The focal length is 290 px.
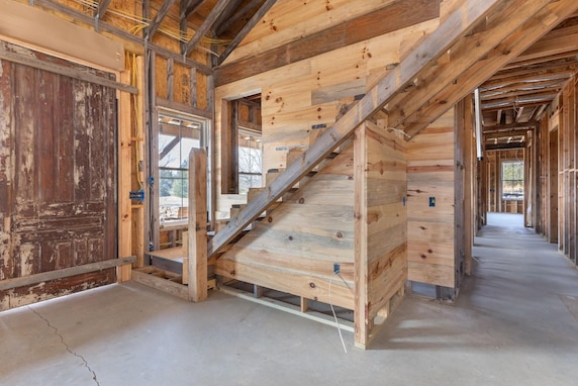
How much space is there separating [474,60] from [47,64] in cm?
426

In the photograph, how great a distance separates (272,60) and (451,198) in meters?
3.15

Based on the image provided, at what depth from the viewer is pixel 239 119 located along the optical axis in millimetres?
5743

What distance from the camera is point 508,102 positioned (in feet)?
20.3

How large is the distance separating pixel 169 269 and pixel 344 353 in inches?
107

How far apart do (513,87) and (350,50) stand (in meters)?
3.82

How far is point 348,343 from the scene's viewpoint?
7.45 ft

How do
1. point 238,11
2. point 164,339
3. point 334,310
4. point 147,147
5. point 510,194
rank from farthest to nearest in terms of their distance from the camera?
point 510,194 → point 238,11 → point 147,147 → point 334,310 → point 164,339

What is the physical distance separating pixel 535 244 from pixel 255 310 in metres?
6.50

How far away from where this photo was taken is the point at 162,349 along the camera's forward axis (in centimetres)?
224

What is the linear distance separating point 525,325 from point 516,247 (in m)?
4.25

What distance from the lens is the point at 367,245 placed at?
2.16 metres

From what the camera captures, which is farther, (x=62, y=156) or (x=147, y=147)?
(x=147, y=147)

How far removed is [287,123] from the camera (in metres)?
4.14

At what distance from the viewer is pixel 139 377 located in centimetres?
191

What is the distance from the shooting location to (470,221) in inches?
177

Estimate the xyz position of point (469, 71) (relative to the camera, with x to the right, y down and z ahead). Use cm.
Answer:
(169, -114, 260)

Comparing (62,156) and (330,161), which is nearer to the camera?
(330,161)

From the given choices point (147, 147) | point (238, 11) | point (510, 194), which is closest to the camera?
point (147, 147)

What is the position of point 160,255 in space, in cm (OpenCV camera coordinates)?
(-179, 86, 407)

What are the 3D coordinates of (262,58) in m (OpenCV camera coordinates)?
(-0.41, -2.09, 4.41)

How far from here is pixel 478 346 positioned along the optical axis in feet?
7.10

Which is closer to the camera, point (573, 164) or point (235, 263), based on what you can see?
point (235, 263)
